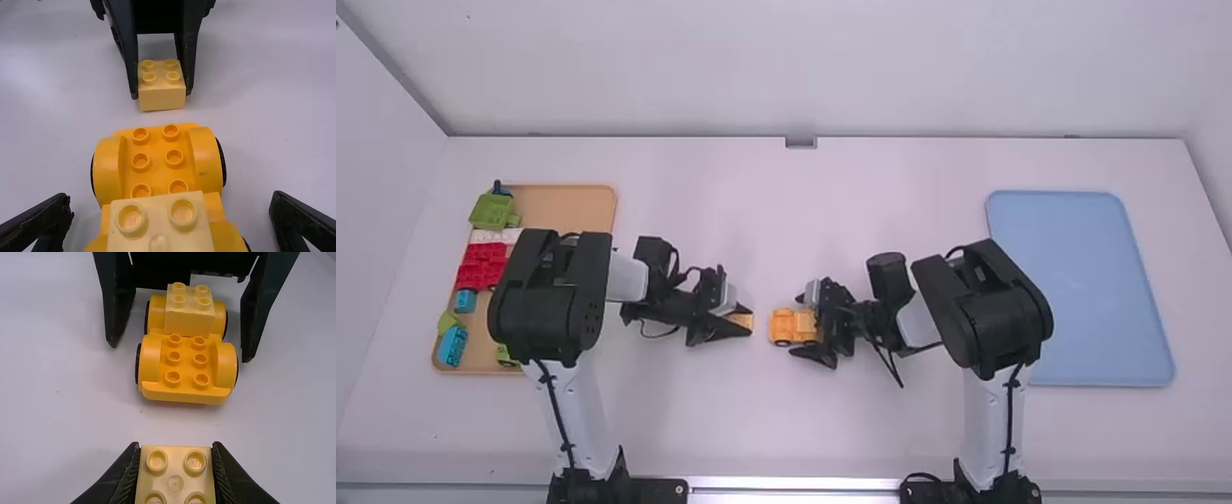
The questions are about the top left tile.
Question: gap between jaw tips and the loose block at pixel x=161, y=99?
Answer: Approximately 7.4 cm.

